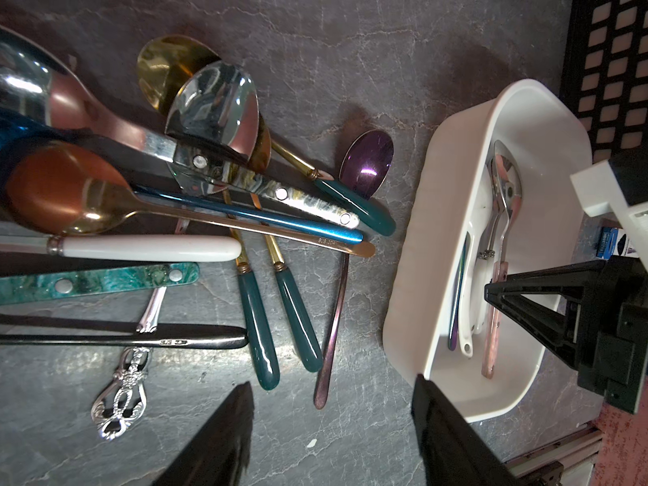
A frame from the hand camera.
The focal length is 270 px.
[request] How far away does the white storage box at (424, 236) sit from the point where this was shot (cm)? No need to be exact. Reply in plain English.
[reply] The white storage box at (424, 236) sits 21 cm from the camera.
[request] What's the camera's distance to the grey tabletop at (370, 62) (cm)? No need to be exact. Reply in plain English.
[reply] The grey tabletop at (370, 62) appears at a camera distance of 20 cm.
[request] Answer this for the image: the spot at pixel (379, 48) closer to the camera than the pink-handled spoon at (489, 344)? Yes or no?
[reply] yes
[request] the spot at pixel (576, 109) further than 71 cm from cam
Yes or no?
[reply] no
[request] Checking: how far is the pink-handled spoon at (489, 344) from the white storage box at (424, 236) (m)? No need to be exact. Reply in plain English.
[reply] As the crow flies, the pink-handled spoon at (489, 344) to the white storage box at (424, 236) is 0.16 m.
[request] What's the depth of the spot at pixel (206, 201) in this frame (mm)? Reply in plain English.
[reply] In this image, the depth of the spot at pixel (206, 201) is roughly 157 mm.
